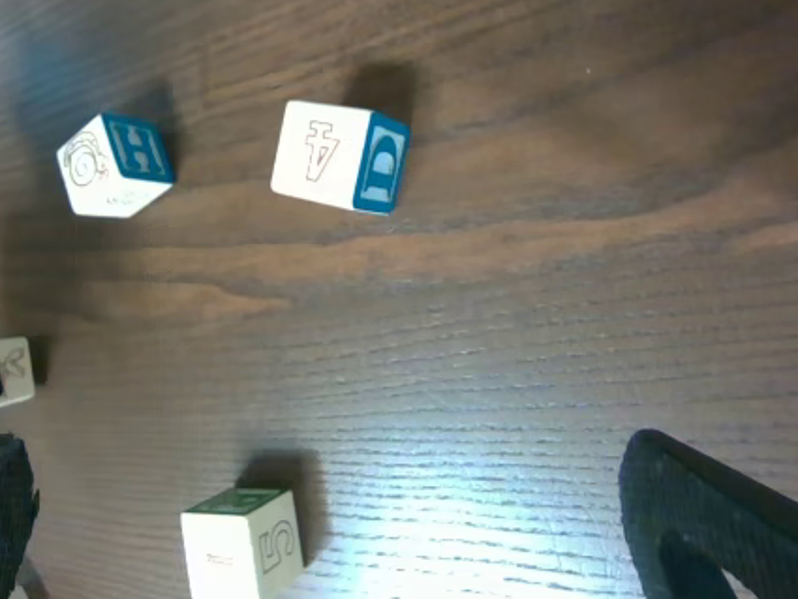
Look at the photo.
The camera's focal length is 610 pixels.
Q: With pixel x increasing to the right, is the cube @ (241, 526)'s x-coordinate minus the image centre's x negative or positive?
A: negative
Q: If this photo were flipped horizontally, which side would the cube @ (241, 526) be on, left or right?
A: right
Q: Scrolling through this picture from its lower end, which of the cube @ (241, 526) or the block @ (342, 147) do you come across first?
A: the cube
